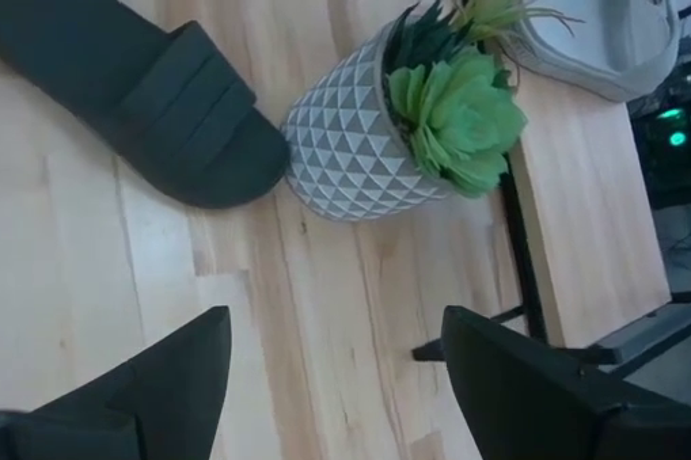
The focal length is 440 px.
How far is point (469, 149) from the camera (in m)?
0.28
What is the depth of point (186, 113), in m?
0.28
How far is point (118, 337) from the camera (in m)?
0.29
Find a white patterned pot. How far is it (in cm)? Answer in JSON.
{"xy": [356, 178], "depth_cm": 32.0}
